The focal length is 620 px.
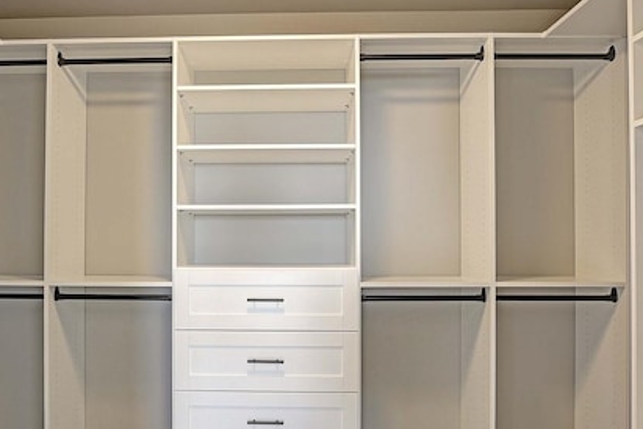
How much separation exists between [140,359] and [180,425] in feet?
2.03

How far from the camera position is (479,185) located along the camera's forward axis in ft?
8.94

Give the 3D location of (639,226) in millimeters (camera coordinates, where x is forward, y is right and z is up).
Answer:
(2065, 1001, -40)

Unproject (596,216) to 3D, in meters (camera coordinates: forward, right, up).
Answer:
(2.92, 1.23, -0.01)

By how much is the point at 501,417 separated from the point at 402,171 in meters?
1.27

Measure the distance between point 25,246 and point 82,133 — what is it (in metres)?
0.62

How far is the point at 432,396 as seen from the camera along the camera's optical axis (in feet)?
9.88

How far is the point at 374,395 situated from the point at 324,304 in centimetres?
76

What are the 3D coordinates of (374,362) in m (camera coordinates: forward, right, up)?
(3.00, 0.25, -0.71)

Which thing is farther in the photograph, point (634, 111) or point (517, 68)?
point (517, 68)

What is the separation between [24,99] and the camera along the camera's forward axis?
298 centimetres

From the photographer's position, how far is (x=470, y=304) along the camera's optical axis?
2844 millimetres

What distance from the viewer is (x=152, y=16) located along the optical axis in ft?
10.0

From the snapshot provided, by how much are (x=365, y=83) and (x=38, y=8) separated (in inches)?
63.0

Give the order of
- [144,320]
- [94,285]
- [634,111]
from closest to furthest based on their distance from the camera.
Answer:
1. [634,111]
2. [94,285]
3. [144,320]

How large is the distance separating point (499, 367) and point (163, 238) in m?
1.73

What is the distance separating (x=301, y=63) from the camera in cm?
289

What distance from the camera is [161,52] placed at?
8.89ft

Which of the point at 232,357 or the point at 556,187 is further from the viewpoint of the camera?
the point at 556,187

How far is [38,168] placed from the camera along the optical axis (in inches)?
118

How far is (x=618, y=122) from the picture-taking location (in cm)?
278

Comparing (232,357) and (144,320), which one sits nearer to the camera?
(232,357)

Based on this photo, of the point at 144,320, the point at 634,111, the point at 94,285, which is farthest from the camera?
the point at 144,320
